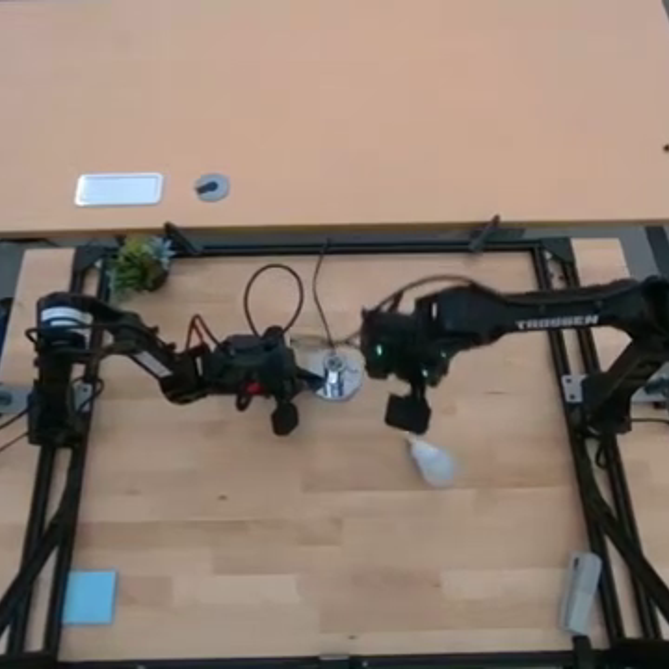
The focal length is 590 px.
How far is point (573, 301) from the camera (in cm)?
67.5
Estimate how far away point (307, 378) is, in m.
1.052
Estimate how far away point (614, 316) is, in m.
0.661
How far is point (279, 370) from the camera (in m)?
0.947
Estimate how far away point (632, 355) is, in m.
0.784
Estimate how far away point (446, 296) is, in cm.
71.9
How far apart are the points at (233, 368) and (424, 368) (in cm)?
28.8
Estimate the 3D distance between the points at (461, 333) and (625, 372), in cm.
27.7
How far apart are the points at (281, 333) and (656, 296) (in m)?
0.580
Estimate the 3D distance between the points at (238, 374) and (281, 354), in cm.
8.2
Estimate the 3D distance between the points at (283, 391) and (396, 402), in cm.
23.7
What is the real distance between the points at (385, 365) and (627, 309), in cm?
31.2
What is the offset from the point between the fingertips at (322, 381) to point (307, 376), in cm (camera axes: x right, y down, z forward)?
-2.6, -1.1, -1.9
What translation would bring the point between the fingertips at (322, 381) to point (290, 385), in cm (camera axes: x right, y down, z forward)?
-5.4, 0.2, -5.8
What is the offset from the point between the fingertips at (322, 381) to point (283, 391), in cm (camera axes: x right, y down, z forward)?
-6.6, 1.0, -6.7
